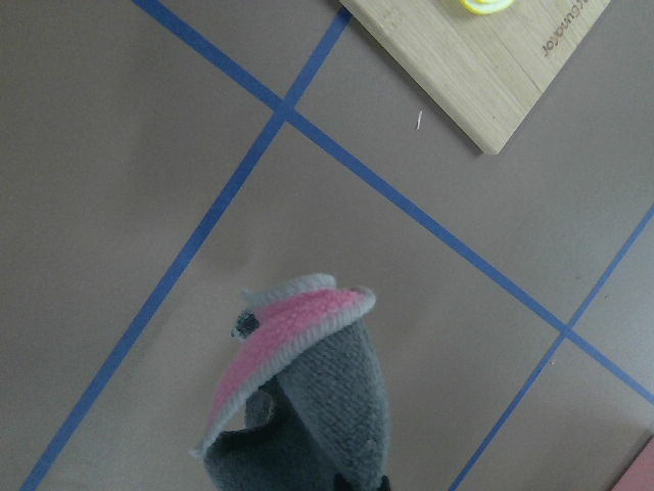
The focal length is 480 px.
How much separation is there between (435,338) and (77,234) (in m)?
0.316

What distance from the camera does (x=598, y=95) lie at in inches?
17.14

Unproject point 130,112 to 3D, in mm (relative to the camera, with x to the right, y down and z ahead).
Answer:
(-125, -87, 302)

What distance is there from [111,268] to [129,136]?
3.57 inches

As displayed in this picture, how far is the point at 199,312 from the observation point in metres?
0.360

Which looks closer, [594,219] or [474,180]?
[474,180]

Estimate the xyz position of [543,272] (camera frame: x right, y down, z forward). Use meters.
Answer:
(0.217, 0.024, 0.478)

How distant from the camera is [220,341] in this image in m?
0.373

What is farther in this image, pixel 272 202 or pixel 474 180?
pixel 474 180

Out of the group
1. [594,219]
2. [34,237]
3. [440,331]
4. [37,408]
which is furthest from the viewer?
[594,219]

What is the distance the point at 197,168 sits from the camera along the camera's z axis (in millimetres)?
327

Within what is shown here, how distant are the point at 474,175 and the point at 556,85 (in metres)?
0.107

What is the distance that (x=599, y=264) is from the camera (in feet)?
1.657

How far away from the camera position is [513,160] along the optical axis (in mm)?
422

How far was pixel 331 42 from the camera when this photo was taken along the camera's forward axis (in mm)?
335

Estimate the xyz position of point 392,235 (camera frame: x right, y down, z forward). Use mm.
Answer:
(55, -11, 401)

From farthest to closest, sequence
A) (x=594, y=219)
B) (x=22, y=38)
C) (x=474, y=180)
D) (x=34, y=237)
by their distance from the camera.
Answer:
(x=594, y=219) → (x=474, y=180) → (x=34, y=237) → (x=22, y=38)

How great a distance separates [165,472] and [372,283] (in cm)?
23.1

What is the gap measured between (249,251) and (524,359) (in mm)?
328

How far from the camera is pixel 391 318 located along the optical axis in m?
0.426

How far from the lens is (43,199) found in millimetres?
299

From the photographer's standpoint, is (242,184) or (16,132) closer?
(16,132)

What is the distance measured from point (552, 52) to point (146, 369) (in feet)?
1.335
